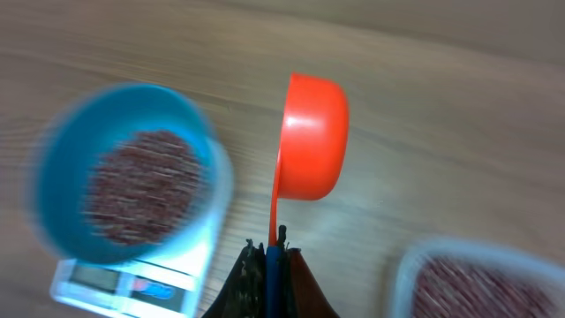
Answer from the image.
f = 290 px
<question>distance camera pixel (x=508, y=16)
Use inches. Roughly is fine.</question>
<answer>16 inches</answer>
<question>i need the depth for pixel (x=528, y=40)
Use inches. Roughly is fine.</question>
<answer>15 inches</answer>
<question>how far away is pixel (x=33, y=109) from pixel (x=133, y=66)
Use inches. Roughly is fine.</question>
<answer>6 inches</answer>
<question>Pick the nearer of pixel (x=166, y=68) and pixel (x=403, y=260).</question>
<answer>Pixel (x=403, y=260)</answer>
